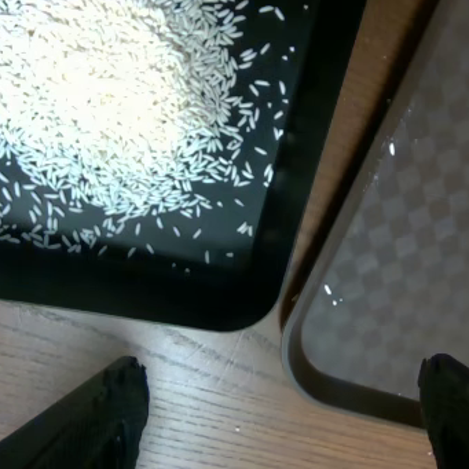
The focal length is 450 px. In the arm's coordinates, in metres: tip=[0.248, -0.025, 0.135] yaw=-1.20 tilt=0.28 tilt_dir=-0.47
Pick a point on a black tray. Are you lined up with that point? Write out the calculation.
Black tray: at (219, 296)
Going straight down, the gripper lands at: (219, 214)
Gap right in the image ≈ -0.002 m
Gap up in the image ≈ -0.042 m
Image right, in the arm's axes = (cos(yaw), sin(yaw)) = (cos(-1.20), sin(-1.20)) = (0.362, -0.932)
Image up, in the arm's axes = (-sin(yaw), cos(yaw)) = (0.932, 0.362)
Move = gap right · image right + gap up · image up = -0.002 · (0.362, -0.932) + (-0.042) · (0.932, 0.362) = (-0.040, -0.013) m
Target = tip + move = (0.248, -0.025) + (-0.040, -0.013) = (0.208, -0.038) m
Distance to move = √((-0.040)² + (-0.013)²) = 0.042 m
Lined up (within 0.02 m)? 0.042 ≥ 0.02, so no
